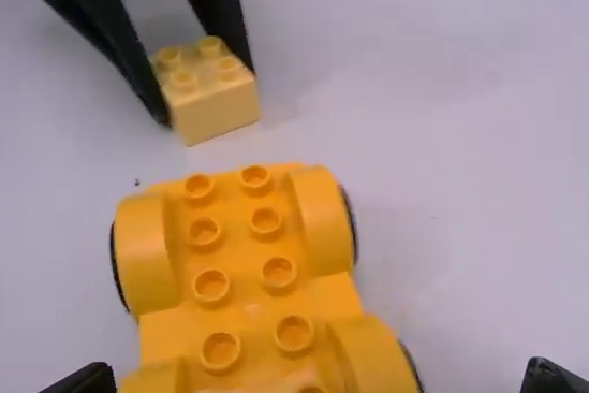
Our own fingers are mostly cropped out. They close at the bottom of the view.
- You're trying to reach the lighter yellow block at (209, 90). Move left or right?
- Left
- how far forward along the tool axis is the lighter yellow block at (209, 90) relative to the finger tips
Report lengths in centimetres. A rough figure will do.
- About 8 centimetres
